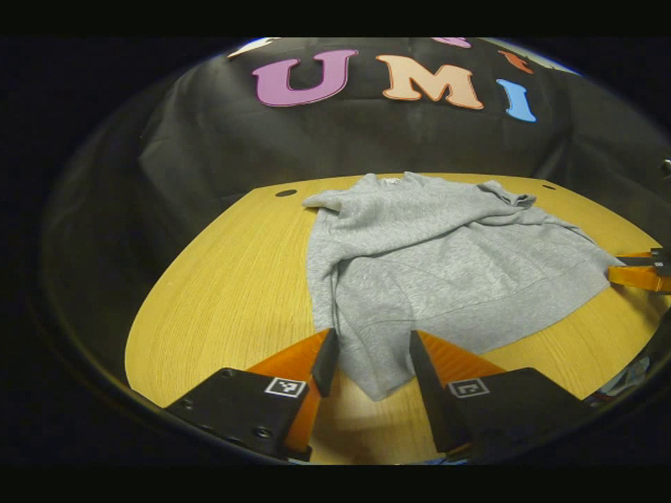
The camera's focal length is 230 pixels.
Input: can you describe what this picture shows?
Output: a gripper with black and orange fingers reaches toward a grey sweatshirt on a wooden table, with colourful letters on a dark backdrop behind it and another gripper at the right edge.
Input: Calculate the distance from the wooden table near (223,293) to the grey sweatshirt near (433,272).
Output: 0.213 m
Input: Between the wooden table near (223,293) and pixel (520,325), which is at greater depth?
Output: The wooden table near (223,293)
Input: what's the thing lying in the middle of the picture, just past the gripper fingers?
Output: it's a grey long-sleeved top, like a sweatshirt.
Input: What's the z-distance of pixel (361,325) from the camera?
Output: 0.151 m
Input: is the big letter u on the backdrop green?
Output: no, it's purple
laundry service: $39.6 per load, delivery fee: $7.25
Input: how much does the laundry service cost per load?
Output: $39.6 per load
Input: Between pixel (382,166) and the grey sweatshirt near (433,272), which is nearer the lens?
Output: The grey sweatshirt near (433,272)
